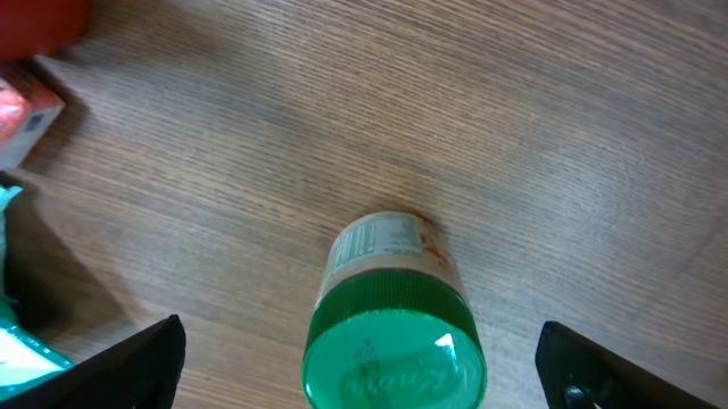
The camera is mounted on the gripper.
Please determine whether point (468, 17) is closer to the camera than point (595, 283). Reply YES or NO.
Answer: YES
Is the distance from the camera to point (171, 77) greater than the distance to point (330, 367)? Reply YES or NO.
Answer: YES
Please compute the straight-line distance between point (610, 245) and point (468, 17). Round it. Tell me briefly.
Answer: roughly 6 in
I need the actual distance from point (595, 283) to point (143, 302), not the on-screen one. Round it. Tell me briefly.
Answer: They're about 11 in apart.
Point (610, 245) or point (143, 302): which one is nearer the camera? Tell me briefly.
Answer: Point (610, 245), it seems.
